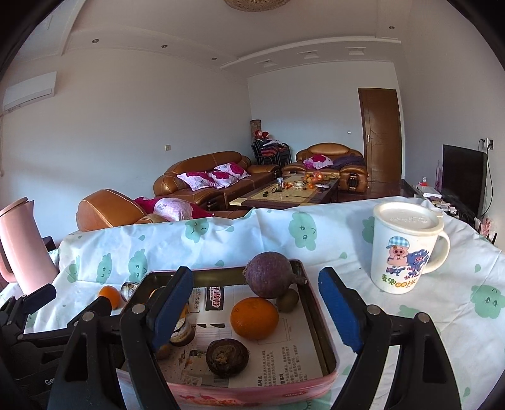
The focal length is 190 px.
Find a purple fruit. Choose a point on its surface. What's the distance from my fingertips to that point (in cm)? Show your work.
Where the fingertips would meet: at (256, 270), depth ≈ 12.9 cm
Purple fruit: at (269, 273), depth ≈ 17.8 cm
Ahead = object depth - fingertip depth = 17.8 - 12.9 = 4.9 cm
Right of the fingertips ≈ 1.2 cm
Down from the fingertips ≈ 1.7 cm
Distance = √(ahead² + right² + down²) = √(4.9² + 1.2² + 1.7²) = 5.3 cm
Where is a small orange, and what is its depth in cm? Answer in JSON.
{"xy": [109, 292], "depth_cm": 20.9}
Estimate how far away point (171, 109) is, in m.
2.538
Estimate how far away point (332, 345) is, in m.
0.108
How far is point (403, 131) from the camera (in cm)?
290.3
